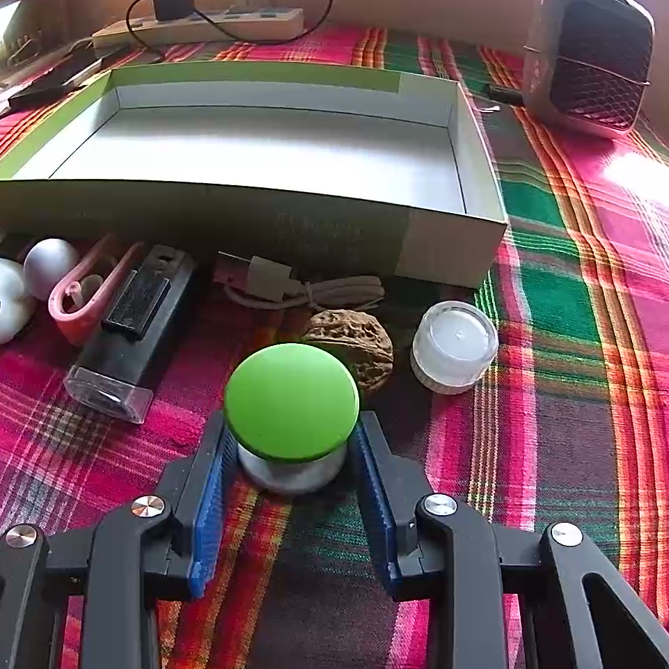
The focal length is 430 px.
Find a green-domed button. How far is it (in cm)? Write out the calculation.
Location: (292, 402)
Edge pixels: (224, 402), (358, 402)
Apparent size = 358 − 224 = 134 px
True size ≈ 3.3 cm
Depth = focal length × true size ÷ apparent size = 430 × 3.3 ÷ 134 = 10.6 cm
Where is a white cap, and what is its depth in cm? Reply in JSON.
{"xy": [455, 344], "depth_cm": 12.8}
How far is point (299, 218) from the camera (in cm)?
15.3
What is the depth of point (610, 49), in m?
0.205
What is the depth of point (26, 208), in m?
0.176
